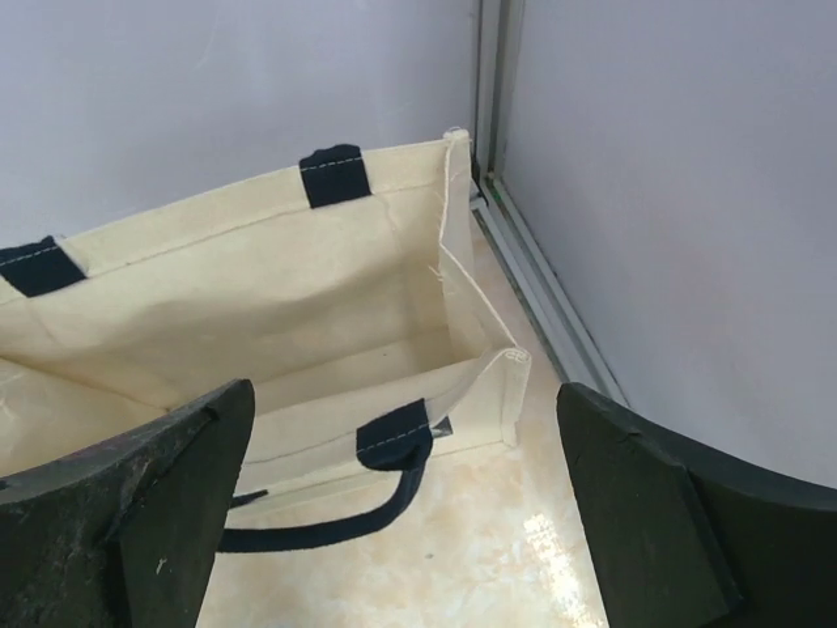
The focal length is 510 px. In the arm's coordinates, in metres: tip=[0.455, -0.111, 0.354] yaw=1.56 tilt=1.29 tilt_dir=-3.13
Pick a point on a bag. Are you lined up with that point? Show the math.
Bag: at (315, 280)
Going straight down, the gripper lands at: (426, 442)
Error right in the image ≈ -0.081 m
Error up in the image ≈ 0.126 m
Image right, in the arm's axes = (cos(yaw), sin(yaw)) = (cos(1.56), sin(1.56)) = (0.011, 1.000)
Image up, in the arm's axes = (-sin(yaw), cos(yaw)) = (-1.000, 0.011)
Move = error right · image right + error up · image up = -0.081 · (0.011, 1.000) + 0.126 · (-1.000, 0.011) = (-0.127, -0.080) m
New position = tip + move = (0.455, -0.111) + (-0.127, -0.080) = (0.328, -0.191) m
Distance to move = √((-0.127)² + (-0.080)²) = 0.150 m
Lined up (within 0.02 m)? 0.150 ≥ 0.02, so no
